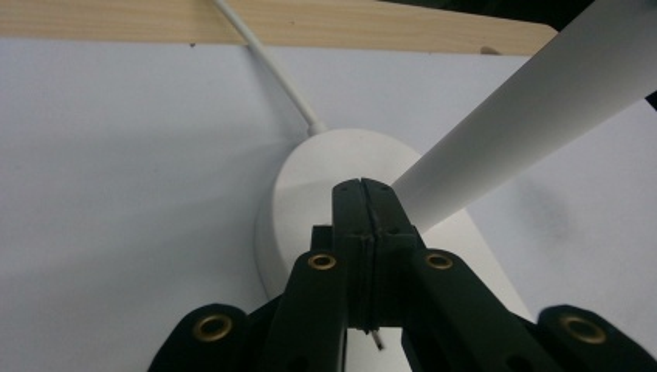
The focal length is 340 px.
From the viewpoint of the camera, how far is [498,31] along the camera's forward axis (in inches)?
16.81

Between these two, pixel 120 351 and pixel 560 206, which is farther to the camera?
pixel 560 206

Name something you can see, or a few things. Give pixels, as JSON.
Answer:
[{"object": "white cord", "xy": [270, 62]}]

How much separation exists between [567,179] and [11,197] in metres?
0.353

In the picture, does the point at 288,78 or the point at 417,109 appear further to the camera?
the point at 417,109

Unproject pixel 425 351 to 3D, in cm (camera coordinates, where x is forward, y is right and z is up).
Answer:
(6.6, 1.9, -3.3)

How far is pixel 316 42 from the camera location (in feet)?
0.882

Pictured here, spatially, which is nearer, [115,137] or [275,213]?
[275,213]

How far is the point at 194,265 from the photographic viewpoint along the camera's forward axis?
0.437ft

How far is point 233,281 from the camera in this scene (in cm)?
13.6

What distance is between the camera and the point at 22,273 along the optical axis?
11.1 centimetres

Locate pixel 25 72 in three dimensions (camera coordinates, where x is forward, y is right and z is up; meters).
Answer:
(0.143, -0.130, 0.049)

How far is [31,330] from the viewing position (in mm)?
106

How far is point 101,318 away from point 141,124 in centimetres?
8.3

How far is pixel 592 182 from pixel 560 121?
28.3cm

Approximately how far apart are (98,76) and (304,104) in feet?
0.319

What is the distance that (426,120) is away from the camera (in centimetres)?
24.1

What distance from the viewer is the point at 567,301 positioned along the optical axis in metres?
0.210
